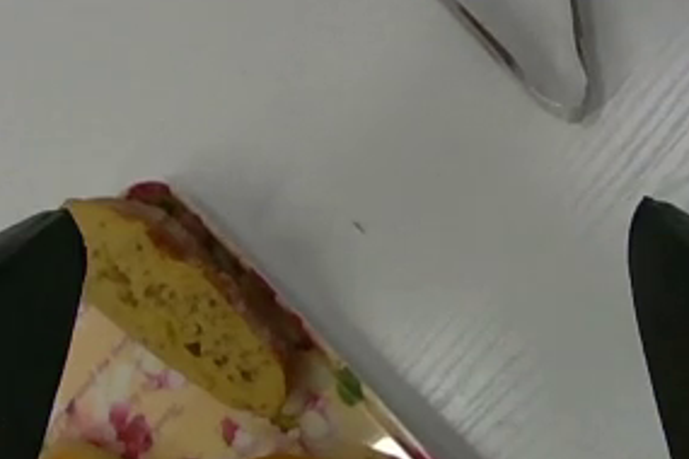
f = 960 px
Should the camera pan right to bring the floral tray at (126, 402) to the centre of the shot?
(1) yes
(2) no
2
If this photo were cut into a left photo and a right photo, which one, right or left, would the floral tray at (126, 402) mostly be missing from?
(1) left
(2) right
2
